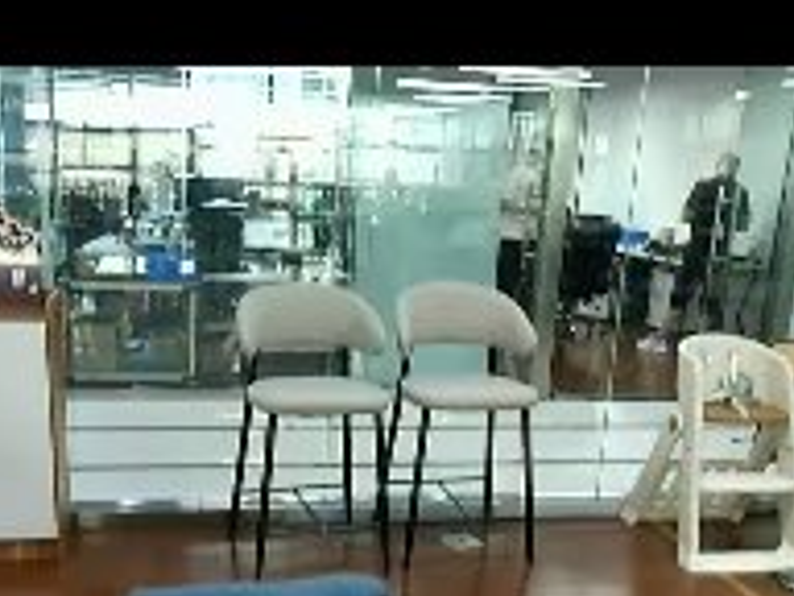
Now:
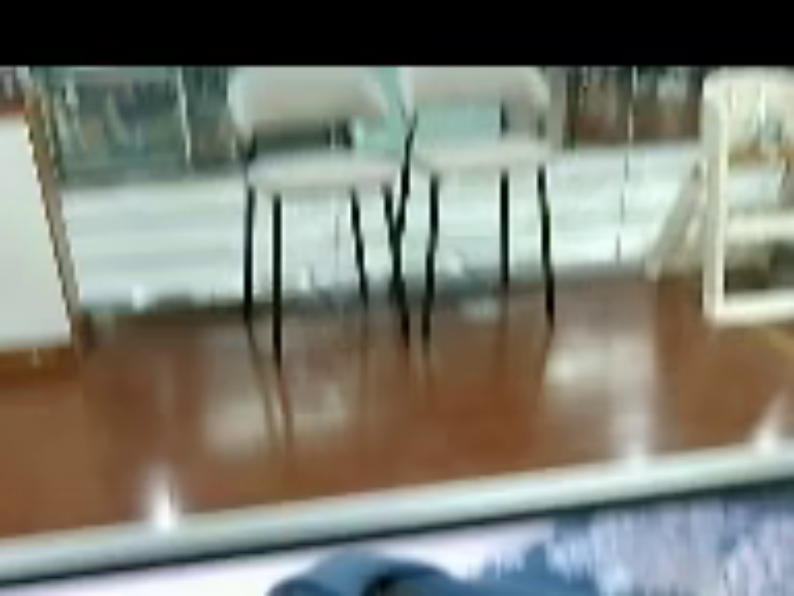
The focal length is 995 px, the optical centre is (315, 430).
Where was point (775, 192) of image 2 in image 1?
[746, 452]
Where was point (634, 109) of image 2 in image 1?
[614, 365]
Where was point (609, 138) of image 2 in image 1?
[591, 391]
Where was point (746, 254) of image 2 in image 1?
[720, 508]
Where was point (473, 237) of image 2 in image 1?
[458, 471]
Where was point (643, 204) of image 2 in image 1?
[621, 454]
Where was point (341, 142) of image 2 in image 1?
[338, 369]
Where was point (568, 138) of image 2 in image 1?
[553, 386]
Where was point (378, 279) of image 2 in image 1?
[363, 501]
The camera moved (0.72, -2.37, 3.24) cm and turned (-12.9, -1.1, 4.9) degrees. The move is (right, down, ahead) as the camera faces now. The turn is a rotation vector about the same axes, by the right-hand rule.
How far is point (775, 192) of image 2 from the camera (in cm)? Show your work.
In image 1: (746, 452)
Lens distortion: small
With the camera's turn undone = (746, 452) rotated by (12.9, 1.1, -4.9) degrees = (771, 185)
Shift in y = 185 - 192 = -7 px, too small to triangulate
Depth ≈ 272.4 cm
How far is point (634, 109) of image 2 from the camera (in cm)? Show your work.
In image 1: (614, 365)
Lens distortion: small
With the camera's turn undone = (614, 365) rotated by (12.9, 1.1, -4.9) degrees = (632, 104)
Shift in y = 104 - 109 = -5 px, too small to triangulate
Depth ≈ 297.3 cm
